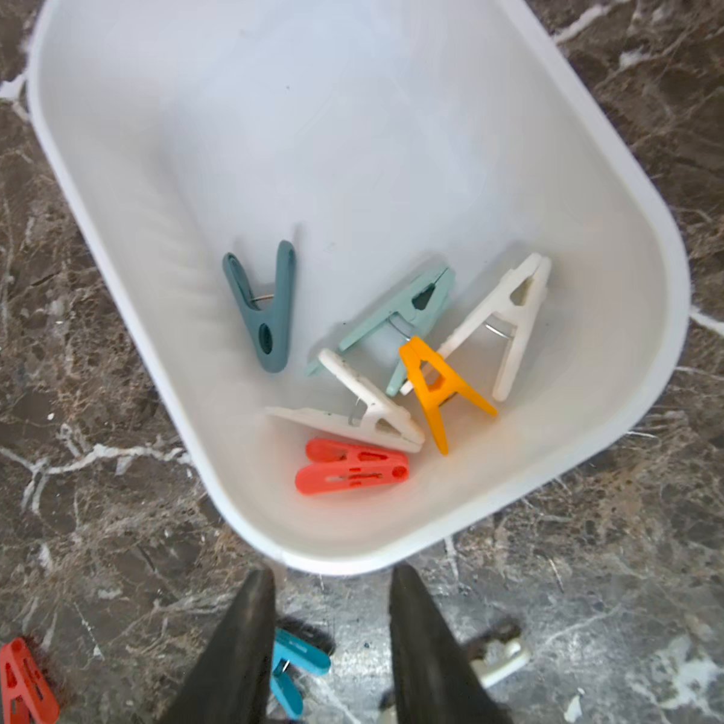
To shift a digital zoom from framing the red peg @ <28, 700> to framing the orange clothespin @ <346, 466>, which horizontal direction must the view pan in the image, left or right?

right

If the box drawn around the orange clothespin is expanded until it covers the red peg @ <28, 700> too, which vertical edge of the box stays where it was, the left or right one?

right

